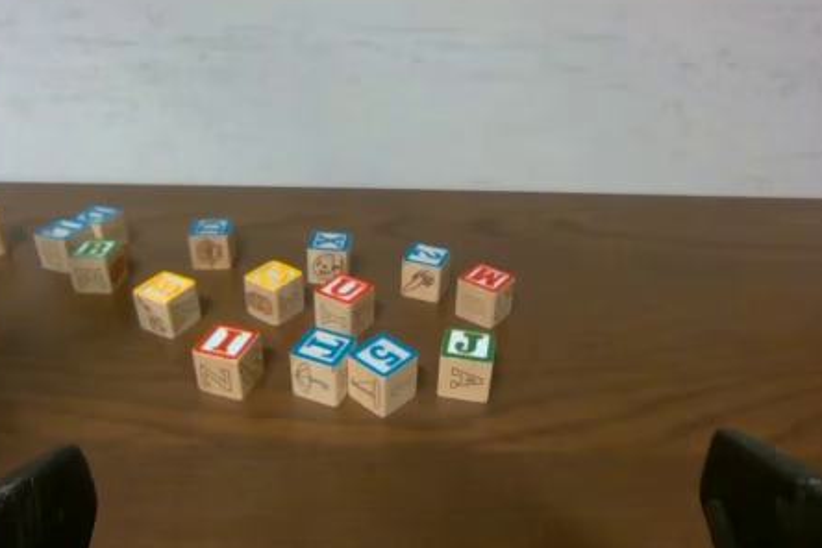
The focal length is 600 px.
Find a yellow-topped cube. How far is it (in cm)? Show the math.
Pixel: (273, 284)
Opposite edges: (274, 261), (274, 324)
Apparent span = 324 - 261 = 63 px
True span: about 4.3 cm
Distance = focal length * true span / apparent span = 600 * 4.3 / 63 = 41.0 cm
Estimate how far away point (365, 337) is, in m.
0.40
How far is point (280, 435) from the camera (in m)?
0.33
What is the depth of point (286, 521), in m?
0.28
